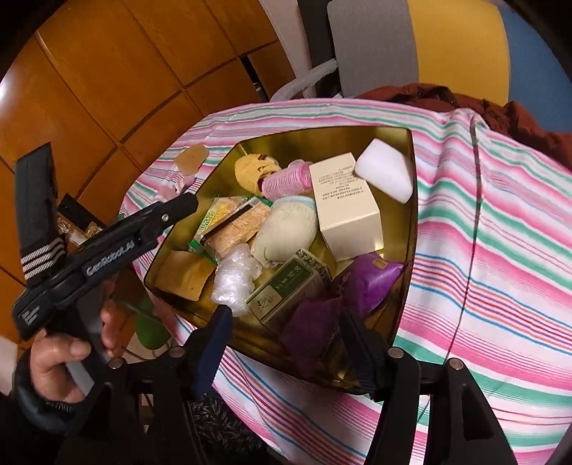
Depth reading at the surface at x=430, y=123? Answer in a sentence.
Answer:
The surface at x=430, y=123 sits 26.8 cm from the camera.
How far is the surface at x=352, y=229 to the surface at x=174, y=87? Answer in a sentence.
Answer:
The vector from the surface at x=352, y=229 to the surface at x=174, y=87 has a length of 102.3 cm.
Check whether the distance from the camera to the surface at x=315, y=344 exceeds 7.5 cm. True or false?
Answer:
True.
From this vantage point, how far off is the surface at x=174, y=87? Answer in a sentence.
Answer:
The surface at x=174, y=87 has a depth from the camera of 67.7 cm.
Which one is less deep in the scene, the surface at x=352, y=229 or the surface at x=235, y=98? Answer in a sentence.
Answer:
Looking at the surface at x=352, y=229 and the surface at x=235, y=98, the camera sits closer to the surface at x=352, y=229.
Is it the case that the surface at x=300, y=396 lies farther from the camera than the surface at x=316, y=164? True or false?
Answer:
False.
